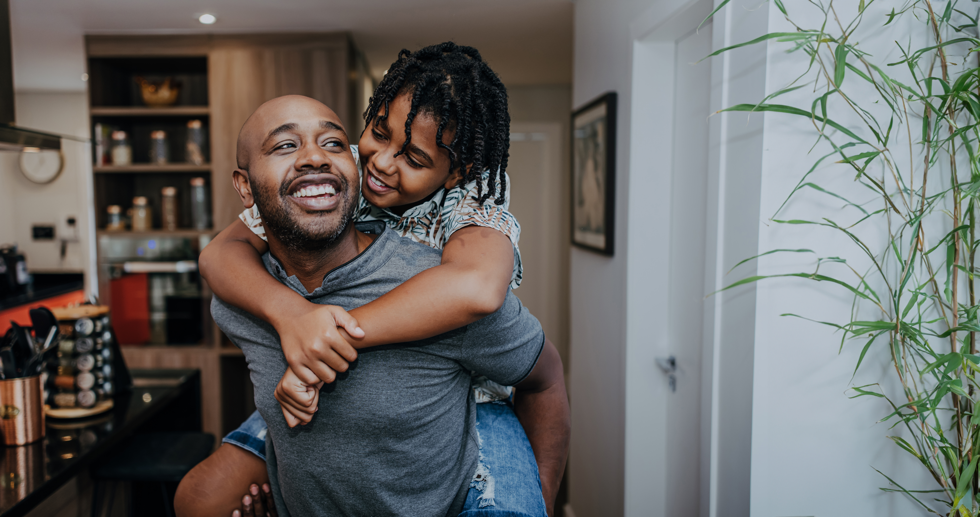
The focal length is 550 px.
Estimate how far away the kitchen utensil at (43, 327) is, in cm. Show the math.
Endpoints: (38, 307), (48, 347)
Actual size: about 11.7 cm
Apparent size = sqrt((48 - 38)^2 + (347 - 307)^2) = 41 px
Distance from the camera = focal length * actual size / apparent size = 550 * 11.7 / 41 = 157.0 cm
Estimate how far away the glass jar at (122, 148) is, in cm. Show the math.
Endpoints: (120, 130), (121, 165)
Actual size: about 20.7 cm
Apparent size = sqrt((121 - 120)^2 + (165 - 130)^2) = 35 px
Distance from the camera = focal length * actual size / apparent size = 550 * 20.7 / 35 = 325.3 cm
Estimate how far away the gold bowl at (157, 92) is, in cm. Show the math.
Endpoints: (136, 82), (180, 83)
Actual size: about 25.5 cm
Apparent size = sqrt((180 - 136)^2 + (83 - 82)^2) = 44 px
Distance from the camera = focal length * actual size / apparent size = 550 * 25.5 / 44 = 318.8 cm
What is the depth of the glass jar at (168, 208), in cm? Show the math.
Endpoints: (169, 186), (170, 230)
Actual size: about 26.1 cm
Apparent size = sqrt((170 - 169)^2 + (230 - 186)^2) = 44 px
Distance from the camera = focal length * actual size / apparent size = 550 * 26.1 / 44 = 326.2 cm
